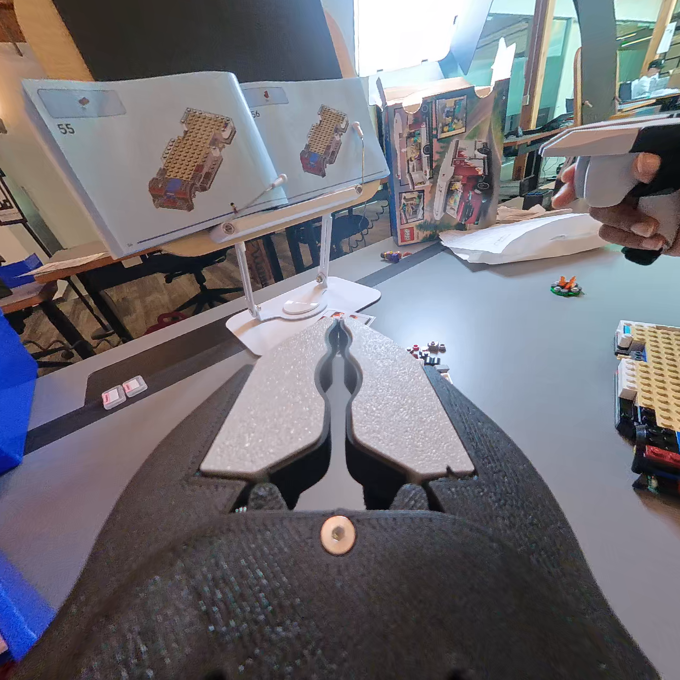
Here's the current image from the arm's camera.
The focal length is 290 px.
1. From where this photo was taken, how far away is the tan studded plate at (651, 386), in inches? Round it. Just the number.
8
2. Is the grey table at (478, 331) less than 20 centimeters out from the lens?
No
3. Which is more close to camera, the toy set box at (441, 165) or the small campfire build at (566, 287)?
small campfire build
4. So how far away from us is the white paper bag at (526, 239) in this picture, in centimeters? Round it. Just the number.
45
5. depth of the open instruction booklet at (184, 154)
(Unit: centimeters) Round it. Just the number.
27
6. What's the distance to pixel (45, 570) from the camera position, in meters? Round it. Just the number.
0.20
